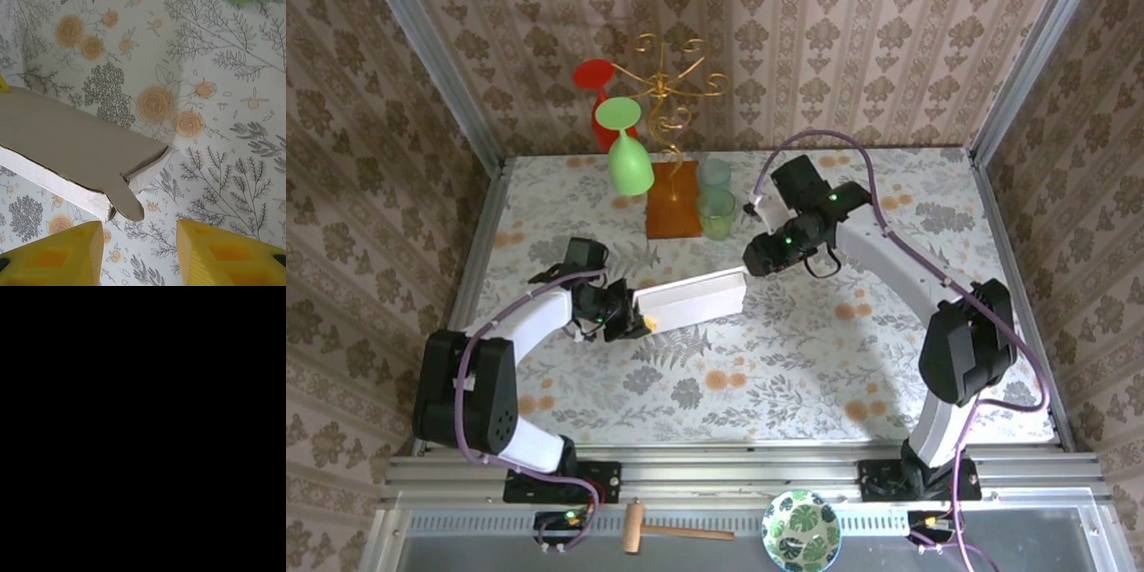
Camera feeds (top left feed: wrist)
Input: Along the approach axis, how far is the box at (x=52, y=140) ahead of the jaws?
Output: 6.5 cm
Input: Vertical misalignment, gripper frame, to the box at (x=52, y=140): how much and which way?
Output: 1.1 cm up
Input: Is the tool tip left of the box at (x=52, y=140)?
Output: no
